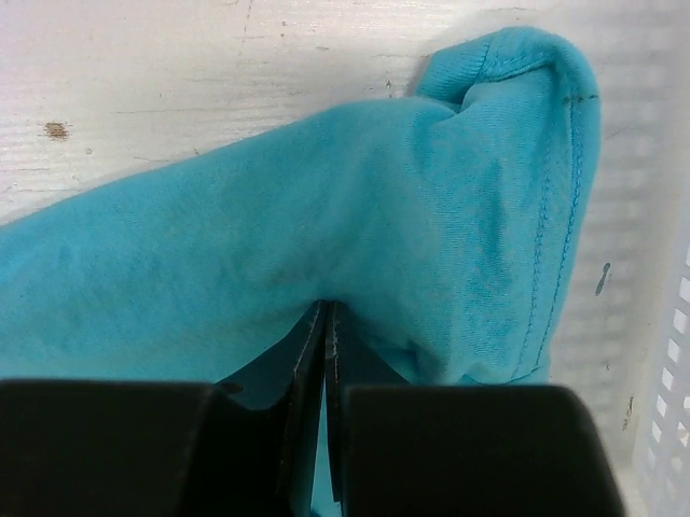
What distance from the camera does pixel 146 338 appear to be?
141mm

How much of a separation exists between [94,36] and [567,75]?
0.136 m

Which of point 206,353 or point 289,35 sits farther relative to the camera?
point 206,353

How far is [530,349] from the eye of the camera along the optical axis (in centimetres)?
12.9

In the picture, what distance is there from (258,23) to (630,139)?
12.2cm

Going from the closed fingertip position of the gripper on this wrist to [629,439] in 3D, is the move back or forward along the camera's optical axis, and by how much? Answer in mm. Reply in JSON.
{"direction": "forward", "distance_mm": 20}

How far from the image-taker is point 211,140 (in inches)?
5.21

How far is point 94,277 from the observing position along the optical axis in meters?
0.133

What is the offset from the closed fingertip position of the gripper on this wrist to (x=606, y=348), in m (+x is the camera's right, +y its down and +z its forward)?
(0.104, 0.015, 0.007)

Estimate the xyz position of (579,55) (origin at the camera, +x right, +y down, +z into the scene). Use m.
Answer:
(0.063, -0.056, 0.112)

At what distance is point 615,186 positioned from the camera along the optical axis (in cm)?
13.9

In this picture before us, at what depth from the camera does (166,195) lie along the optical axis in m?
0.129

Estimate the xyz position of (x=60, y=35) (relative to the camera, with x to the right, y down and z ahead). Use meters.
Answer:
(-0.084, -0.068, 0.123)

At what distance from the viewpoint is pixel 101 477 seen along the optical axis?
0.098ft

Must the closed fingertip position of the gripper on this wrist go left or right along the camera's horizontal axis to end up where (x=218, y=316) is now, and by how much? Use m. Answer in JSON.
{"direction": "left", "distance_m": 0.036}

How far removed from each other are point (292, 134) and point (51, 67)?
0.247 feet

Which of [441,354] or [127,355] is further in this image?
[127,355]

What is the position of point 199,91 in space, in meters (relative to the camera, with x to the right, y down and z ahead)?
(-0.044, -0.053, 0.128)

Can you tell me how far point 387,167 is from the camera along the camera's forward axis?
0.385 ft

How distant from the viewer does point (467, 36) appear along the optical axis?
12.5 centimetres

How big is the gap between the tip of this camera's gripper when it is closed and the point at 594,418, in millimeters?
115

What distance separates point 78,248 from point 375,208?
0.094m

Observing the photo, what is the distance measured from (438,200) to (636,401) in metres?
0.123

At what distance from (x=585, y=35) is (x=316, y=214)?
0.098 m
